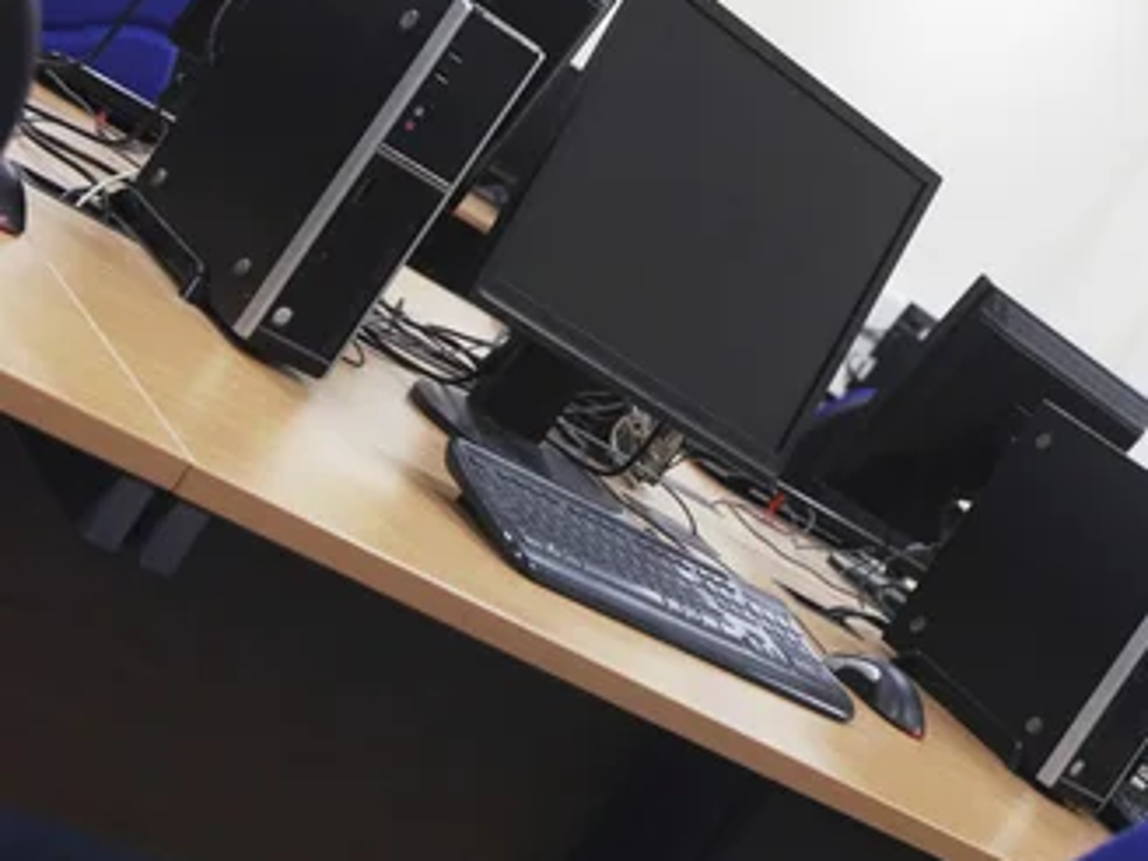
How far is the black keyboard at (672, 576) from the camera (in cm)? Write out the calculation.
Edges: (457, 492), (835, 675)
Physical size: about 37.3 cm
Apparent size = sqrt((835 - 457)^2 + (675 - 492)^2) = 420 px
Focal length: about 1800 px
Depth = focal length * physical size / apparent size = 1800 * 37.3 / 420 = 159.9 cm
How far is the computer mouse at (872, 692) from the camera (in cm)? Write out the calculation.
Edges: (832, 656), (923, 736)
Physical size: about 12.6 cm
Apparent size = sqrt((923 - 832)^2 + (736 - 656)^2) = 121 px
Depth = focal length * physical size / apparent size = 1800 * 12.6 / 121 = 187.4 cm
